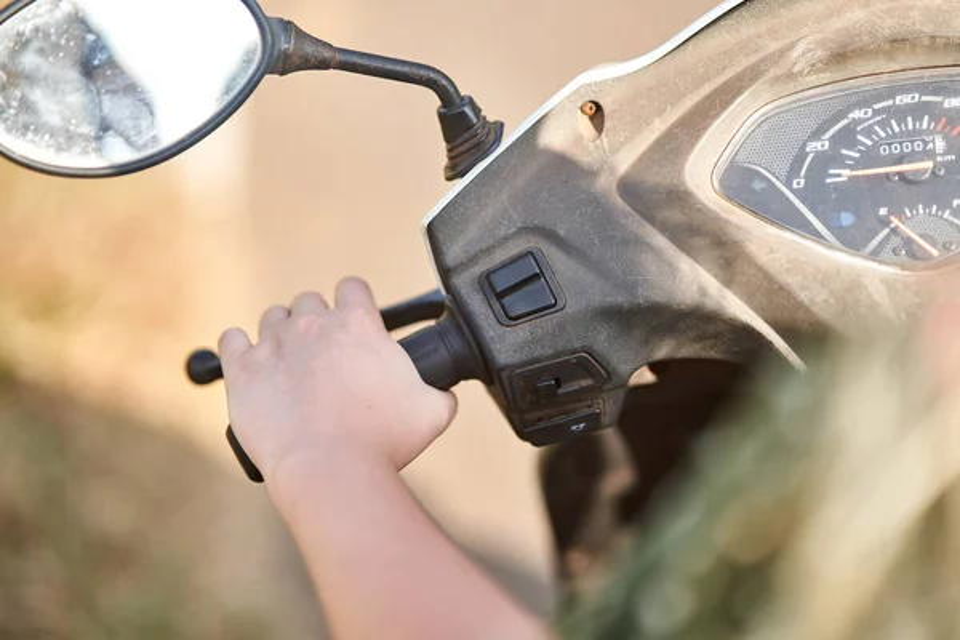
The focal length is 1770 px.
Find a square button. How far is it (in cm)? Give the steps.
Location: (514, 274)
Opposite edges: (490, 287), (536, 263)
Span in pixels = √((536 - 490)² + (287 - 263)²) = 52 px
Physical span ≈ 2.2 cm
Depth = focal length · physical span / span in pixels = 1770 · 2.2 / 52 = 74.9 cm
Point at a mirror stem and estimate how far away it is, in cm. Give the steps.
Location: (450, 112)
Opposite edges: (271, 26), (500, 143)
Span in pixels = √((500 - 271)² + (143 - 26)²) = 257 px
Physical span ≈ 11.0 cm
Depth = focal length · physical span / span in pixels = 1770 · 11.0 / 257 = 75.8 cm
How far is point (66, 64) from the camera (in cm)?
74.1
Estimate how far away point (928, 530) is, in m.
0.64
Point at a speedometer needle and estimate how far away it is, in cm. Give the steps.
Location: (892, 170)
Opposite edges: (840, 175), (935, 164)
Span in pixels = √((935 - 840)² + (175 - 164)²) = 96 px
Physical span ≈ 4.1 cm
Depth = focal length · physical span / span in pixels = 1770 · 4.1 / 96 = 75.6 cm
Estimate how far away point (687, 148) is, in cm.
75.3
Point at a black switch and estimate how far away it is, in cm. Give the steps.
Location: (564, 428)
Opposite edges: (524, 439), (602, 418)
Span in pixels = √((602 - 524)² + (439 - 418)²) = 81 px
Physical span ≈ 3.6 cm
Depth = focal length · physical span / span in pixels = 1770 · 3.6 / 81 = 78.7 cm
